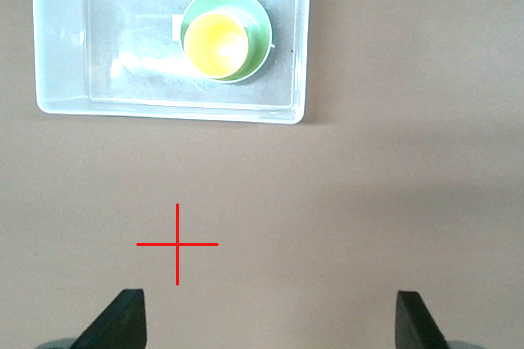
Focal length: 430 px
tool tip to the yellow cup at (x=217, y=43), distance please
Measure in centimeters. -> 43.0 cm
